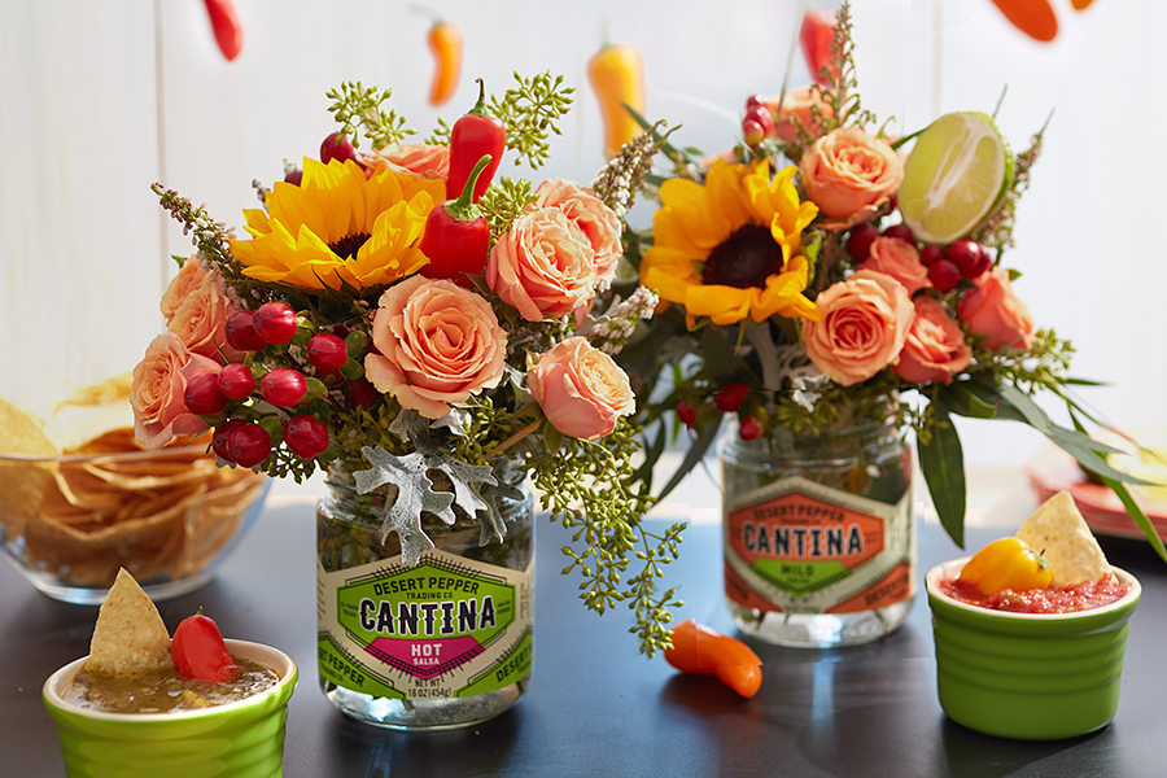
The width across the lime slice works out to 4.7 centimetres.
The span of the lime slice along its longest direction is 6.7 centimetres.
The true width of the seeded eucalyptus sprig @ <532, 116> is 4.0 centimetres.
From the lens, the seeded eucalyptus sprig @ <532, 116> is about 69.0 centimetres away.
Ranking the tortilla chip @ <127, 632> and the lime slice by depth, the farther comes out as the lime slice.
